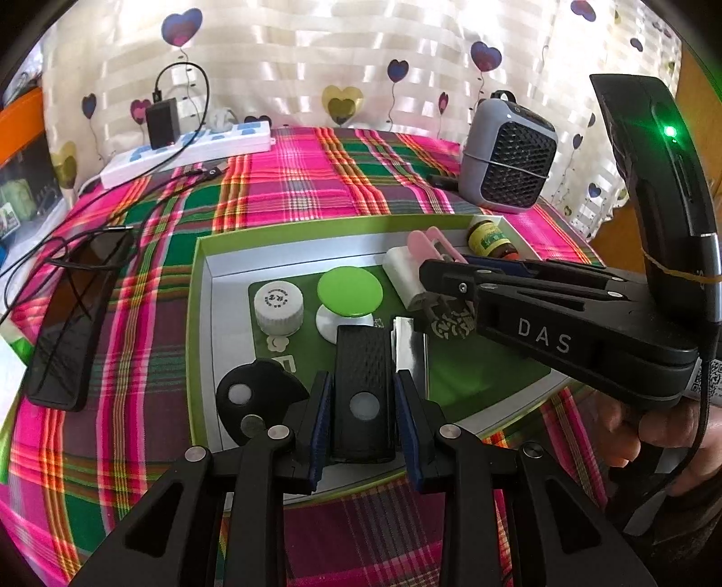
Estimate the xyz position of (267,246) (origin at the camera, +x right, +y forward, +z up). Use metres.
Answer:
(-0.058, 0.164, 0.037)

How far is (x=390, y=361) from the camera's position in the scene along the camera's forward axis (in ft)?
0.38

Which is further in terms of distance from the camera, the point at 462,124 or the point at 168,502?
the point at 462,124

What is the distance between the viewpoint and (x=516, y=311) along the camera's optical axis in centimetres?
7.6

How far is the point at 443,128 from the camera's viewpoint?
1.455ft

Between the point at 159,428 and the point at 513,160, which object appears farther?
the point at 513,160

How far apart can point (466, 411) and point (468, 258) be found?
0.299ft

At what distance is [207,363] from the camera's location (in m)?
0.12

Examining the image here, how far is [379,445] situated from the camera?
9.6 centimetres

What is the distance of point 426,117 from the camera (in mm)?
418

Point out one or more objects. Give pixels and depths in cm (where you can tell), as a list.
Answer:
- green-topped knob (350, 294): 13.8 cm
- black round fob (257, 398): 10.4 cm
- white block (403, 270): 17.0 cm
- white cap bottle (279, 305): 14.0 cm
- green-rimmed box (200, 288): 13.5 cm
- black phone (72, 317)

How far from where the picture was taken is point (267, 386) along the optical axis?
106 millimetres

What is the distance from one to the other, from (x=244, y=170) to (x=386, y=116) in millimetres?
289

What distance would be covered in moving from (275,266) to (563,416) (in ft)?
0.73

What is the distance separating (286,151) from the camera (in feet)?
1.03

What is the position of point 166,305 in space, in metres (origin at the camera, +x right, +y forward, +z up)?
(-0.126, 0.149, 0.000)

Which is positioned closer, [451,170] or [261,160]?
[261,160]

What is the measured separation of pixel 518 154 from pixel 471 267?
0.679 feet
